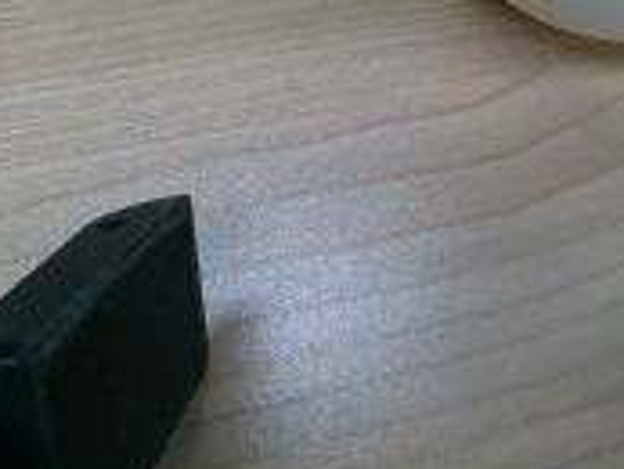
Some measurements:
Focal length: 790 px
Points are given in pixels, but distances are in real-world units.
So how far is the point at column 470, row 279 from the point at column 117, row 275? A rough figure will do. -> They're about 2 inches apart.
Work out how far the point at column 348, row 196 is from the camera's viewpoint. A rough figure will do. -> That's 4 inches.
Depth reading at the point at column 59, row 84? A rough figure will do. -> 5 inches.
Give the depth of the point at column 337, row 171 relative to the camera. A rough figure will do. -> About 5 inches from the camera.
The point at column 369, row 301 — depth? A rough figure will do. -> Estimated at 4 inches.
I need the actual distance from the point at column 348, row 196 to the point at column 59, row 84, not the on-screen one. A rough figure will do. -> Straight line: 2 inches.
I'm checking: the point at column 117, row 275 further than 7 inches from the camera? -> No.
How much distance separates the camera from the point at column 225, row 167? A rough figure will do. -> Around 5 inches.
